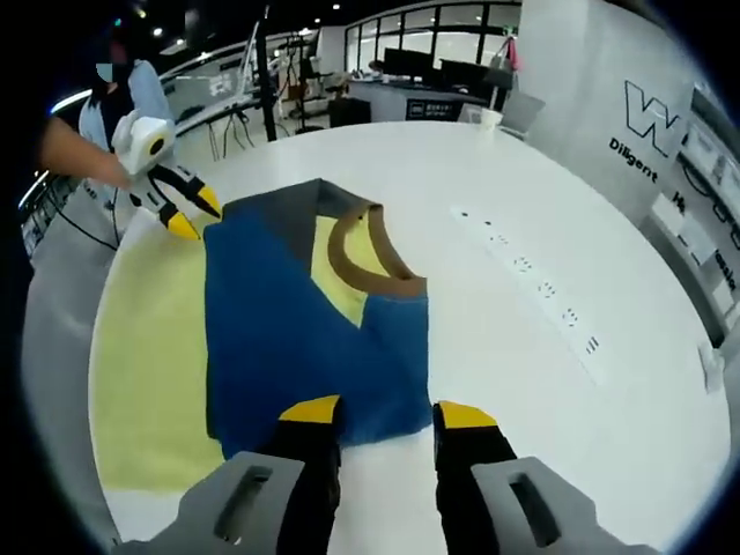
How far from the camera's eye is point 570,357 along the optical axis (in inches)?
7.18

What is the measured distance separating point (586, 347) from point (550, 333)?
0.178 feet

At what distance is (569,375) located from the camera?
172mm

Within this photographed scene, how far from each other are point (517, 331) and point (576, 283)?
0.452 ft

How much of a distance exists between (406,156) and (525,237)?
0.894ft

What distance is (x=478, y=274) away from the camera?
9.45 inches

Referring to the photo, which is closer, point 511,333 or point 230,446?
point 230,446

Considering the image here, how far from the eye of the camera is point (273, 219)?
0.886 ft

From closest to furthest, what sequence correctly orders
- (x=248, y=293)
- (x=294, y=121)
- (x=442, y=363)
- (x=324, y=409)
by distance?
(x=324, y=409)
(x=442, y=363)
(x=248, y=293)
(x=294, y=121)

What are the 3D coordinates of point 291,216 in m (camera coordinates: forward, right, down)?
(0.274, -0.112, -0.088)

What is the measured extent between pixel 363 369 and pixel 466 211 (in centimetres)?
25.7

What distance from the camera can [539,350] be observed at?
0.188m

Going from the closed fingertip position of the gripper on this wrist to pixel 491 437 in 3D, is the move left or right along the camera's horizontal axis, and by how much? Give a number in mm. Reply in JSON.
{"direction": "right", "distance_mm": 27}

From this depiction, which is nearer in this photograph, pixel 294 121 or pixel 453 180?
pixel 453 180

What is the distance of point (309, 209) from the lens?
0.284 m

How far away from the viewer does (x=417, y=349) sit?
0.169 metres

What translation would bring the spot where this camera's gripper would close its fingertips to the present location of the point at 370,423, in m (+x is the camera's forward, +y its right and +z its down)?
(0.012, -0.020, 0.030)

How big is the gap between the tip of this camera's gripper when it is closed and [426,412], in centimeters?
3.4

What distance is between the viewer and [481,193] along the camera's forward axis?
351mm

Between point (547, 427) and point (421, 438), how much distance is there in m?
0.109

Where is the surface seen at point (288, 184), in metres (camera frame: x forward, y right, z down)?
(0.341, -0.152, -0.167)

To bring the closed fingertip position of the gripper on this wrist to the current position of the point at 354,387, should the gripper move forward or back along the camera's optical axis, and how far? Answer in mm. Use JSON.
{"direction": "forward", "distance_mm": 25}

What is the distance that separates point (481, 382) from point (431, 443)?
0.062 meters

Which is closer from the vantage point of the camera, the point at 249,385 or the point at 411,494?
the point at 411,494

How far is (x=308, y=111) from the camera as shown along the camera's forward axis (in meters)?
3.132

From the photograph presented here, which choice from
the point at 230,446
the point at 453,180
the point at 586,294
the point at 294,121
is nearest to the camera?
the point at 230,446

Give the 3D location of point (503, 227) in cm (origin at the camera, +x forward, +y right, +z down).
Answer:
(29.7, 16.2, -8.4)
